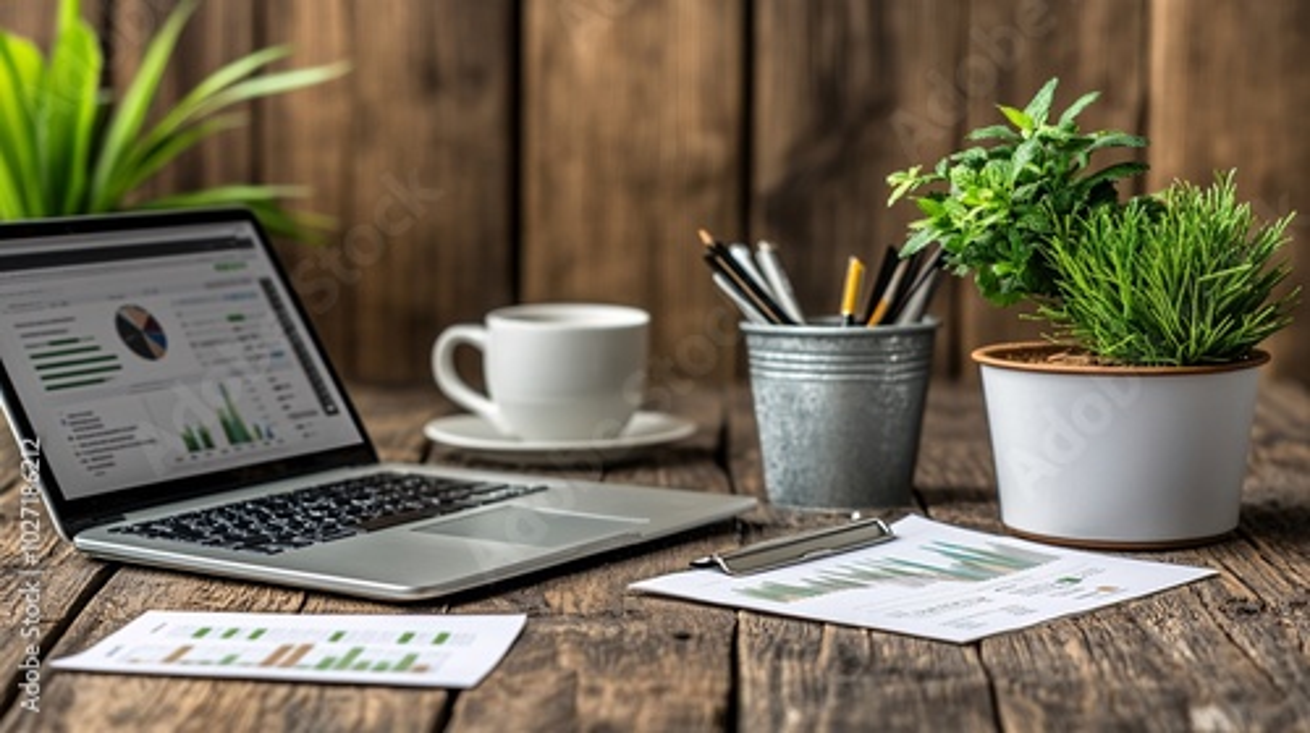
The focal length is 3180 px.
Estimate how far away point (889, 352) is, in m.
1.70
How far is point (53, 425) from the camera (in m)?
1.62
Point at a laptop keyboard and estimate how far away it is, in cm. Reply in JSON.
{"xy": [326, 511], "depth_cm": 162.8}
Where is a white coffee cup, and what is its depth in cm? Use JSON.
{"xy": [551, 370], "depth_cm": 188.6}
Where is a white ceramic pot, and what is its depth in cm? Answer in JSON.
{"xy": [1117, 448], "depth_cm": 158.5}
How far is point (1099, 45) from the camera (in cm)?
225.3
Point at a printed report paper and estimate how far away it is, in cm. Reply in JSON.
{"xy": [936, 585], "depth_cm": 151.4}
